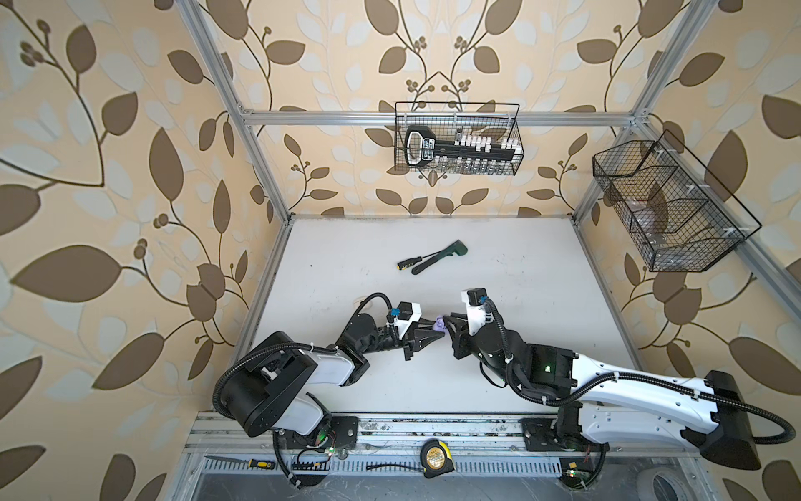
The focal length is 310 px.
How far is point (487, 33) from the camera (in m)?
0.778
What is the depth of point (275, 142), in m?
1.023
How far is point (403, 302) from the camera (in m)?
0.666
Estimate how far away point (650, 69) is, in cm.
84.2
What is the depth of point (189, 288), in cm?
74.9
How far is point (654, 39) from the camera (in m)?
0.784
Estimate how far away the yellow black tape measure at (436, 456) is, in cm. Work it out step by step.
Actual span ~ 7.1 cm
Opposite edges: (420, 460), (451, 453)
Apparent span = sqrt((451 - 420)**2 + (460 - 453)**2) = 32 px
Distance = focal length * actual span / apparent span = 310 * 7.1 / 32 = 68.8 cm
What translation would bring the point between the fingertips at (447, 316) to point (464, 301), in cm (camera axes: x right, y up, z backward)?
2.4, 5.0, 8.6
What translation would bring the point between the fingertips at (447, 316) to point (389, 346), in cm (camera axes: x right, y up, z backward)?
-13.5, -6.7, 1.4
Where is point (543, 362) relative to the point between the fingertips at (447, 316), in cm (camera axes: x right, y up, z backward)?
14.4, -3.7, 18.8
